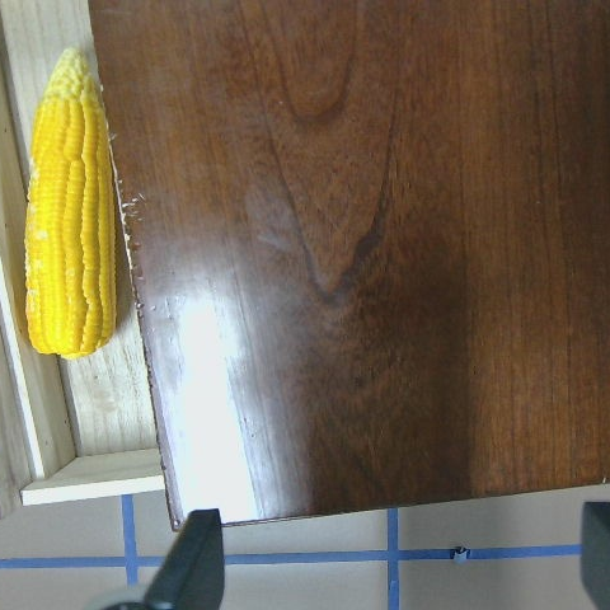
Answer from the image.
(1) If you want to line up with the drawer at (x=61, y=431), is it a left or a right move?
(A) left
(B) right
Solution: (A)
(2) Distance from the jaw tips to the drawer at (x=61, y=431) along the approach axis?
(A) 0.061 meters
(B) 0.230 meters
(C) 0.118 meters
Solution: (B)
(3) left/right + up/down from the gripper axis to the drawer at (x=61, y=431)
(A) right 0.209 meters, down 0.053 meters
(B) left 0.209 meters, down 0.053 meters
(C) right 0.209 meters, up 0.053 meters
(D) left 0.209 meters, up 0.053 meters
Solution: (B)
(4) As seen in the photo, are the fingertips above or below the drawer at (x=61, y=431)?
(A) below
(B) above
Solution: (A)
